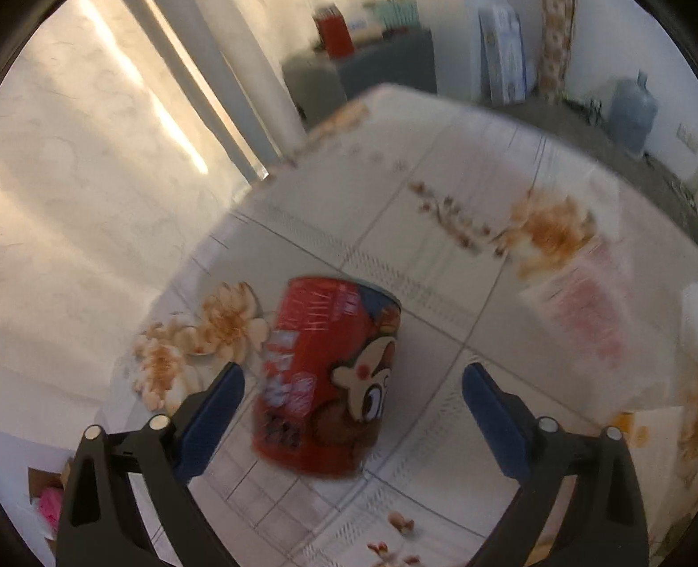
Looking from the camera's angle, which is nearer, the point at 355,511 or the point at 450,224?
the point at 355,511

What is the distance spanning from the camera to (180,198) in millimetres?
665

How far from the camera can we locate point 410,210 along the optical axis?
0.657 ft

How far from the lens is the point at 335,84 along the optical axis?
0.633 meters

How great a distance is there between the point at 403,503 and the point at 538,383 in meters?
0.108

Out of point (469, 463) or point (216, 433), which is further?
point (469, 463)

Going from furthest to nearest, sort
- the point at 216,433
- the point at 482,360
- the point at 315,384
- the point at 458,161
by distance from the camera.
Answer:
the point at 458,161
the point at 482,360
the point at 315,384
the point at 216,433

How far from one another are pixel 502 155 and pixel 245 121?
29.16 inches

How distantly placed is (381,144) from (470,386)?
226 mm

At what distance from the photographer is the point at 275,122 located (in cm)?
72.7

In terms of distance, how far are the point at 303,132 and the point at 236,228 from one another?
78.1 centimetres

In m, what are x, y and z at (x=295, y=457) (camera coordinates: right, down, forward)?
(-0.023, 0.073, 0.097)

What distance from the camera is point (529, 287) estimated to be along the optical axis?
155 mm

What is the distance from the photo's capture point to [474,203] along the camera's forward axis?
7.54 inches

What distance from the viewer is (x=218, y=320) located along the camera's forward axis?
0.199 meters

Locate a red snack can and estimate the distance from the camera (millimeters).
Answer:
(328, 375), 108 millimeters

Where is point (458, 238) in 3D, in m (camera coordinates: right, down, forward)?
(0.078, -0.032, 0.182)

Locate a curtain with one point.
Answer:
(84,216)

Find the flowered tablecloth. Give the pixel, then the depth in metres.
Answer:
(439, 242), 0.184 metres

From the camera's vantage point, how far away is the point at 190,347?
0.195 metres
